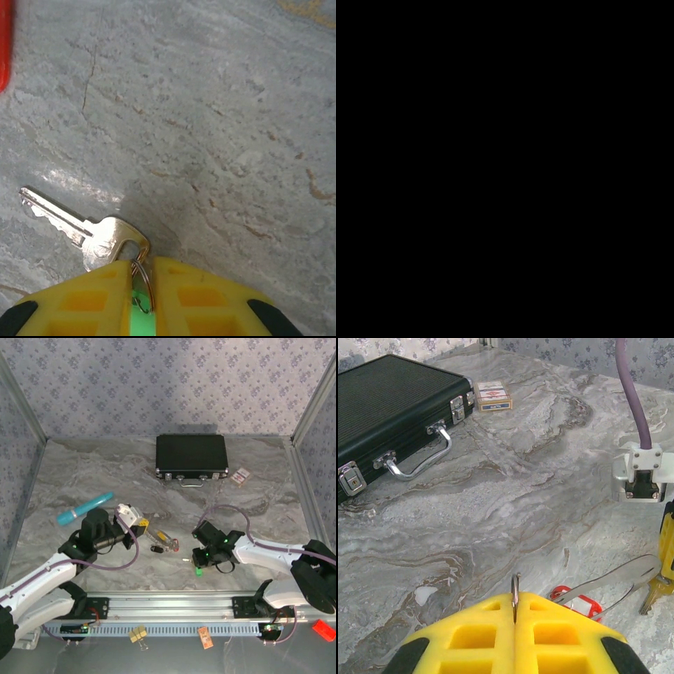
depth of the silver key at (x=86, y=231) (inches): 3.9
left or right from the fingertips to the silver key at (x=86, y=231): left
fingers-to-green tag at (x=140, y=315) vertical offset, tool frame (inches; count down as positive): 0.7
the silver key at (x=86, y=231) offset above or below gripper aim (wrist camera) (inches; use signs: + is down): -0.3
